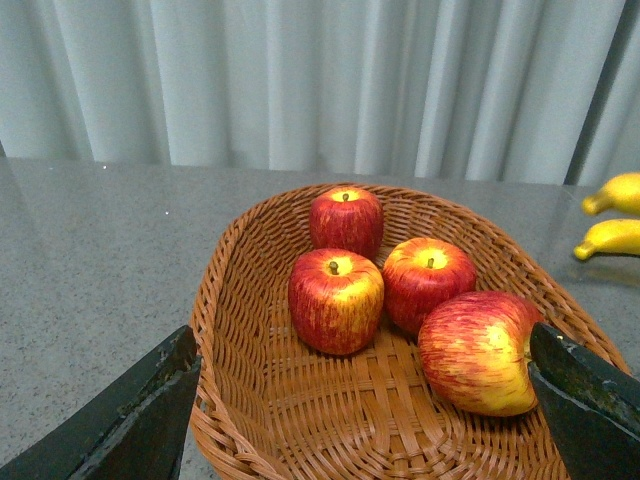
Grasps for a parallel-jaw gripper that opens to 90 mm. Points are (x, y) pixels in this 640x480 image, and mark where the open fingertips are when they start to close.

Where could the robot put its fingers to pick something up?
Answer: [[274, 302], [396, 305]]

